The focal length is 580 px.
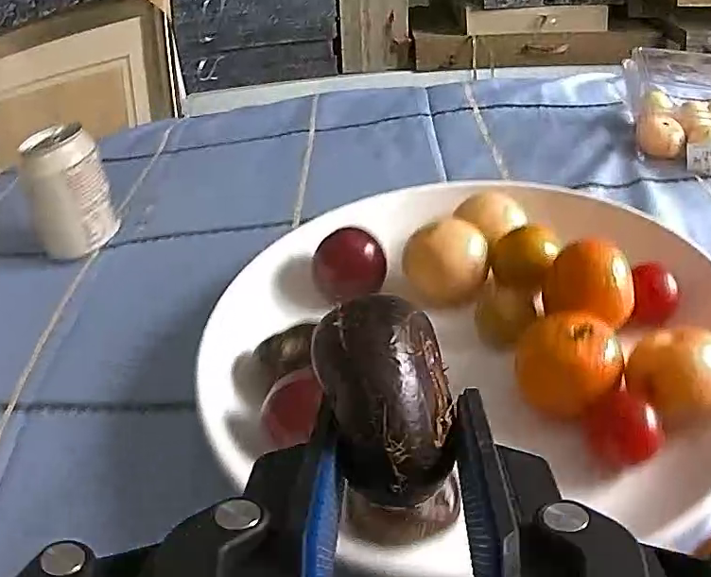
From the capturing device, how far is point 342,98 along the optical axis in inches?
22.91

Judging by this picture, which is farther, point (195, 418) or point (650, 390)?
point (195, 418)

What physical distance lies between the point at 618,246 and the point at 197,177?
1.136ft

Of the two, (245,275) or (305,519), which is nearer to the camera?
(305,519)

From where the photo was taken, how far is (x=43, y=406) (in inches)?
11.17

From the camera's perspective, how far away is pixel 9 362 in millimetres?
315

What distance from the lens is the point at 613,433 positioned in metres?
0.20

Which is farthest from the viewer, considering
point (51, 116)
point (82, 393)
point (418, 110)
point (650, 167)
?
point (51, 116)

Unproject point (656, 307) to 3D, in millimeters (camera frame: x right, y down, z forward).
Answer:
(146, 11, 257)

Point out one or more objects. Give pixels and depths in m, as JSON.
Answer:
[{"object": "dark wrinkled passion fruit", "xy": [384, 396], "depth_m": 0.100}, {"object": "white plate", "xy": [250, 315], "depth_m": 0.287}]

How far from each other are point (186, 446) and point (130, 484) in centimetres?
3.3

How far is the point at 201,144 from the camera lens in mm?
548

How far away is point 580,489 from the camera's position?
205mm

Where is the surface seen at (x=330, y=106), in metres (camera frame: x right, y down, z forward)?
(-0.027, -0.185, 0.574)

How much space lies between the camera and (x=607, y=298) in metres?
0.24

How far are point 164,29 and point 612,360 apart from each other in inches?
47.71

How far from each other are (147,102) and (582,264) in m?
1.19

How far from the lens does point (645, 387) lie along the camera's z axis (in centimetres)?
20.8
